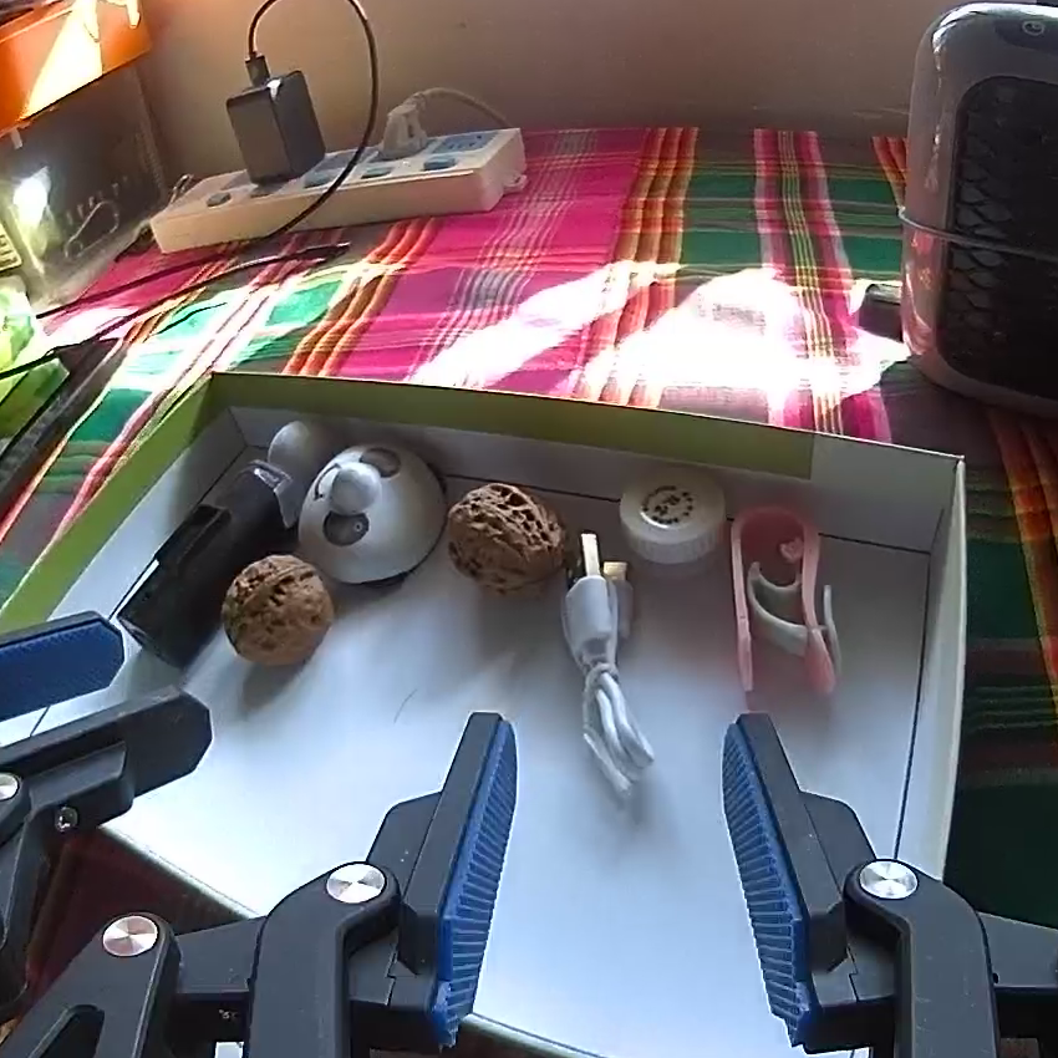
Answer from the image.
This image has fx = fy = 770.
Of the white panda gadget @ x=370, y=513 and the pink clip @ x=781, y=600, which one is farther from the camera?
The white panda gadget.
Which has the larger depth value, the round white case @ x=675, y=519 or the black charger @ x=275, y=128?
The black charger.
I'm wondering whether the round white case @ x=675, y=519 is less wide than 6 cm.
Yes.
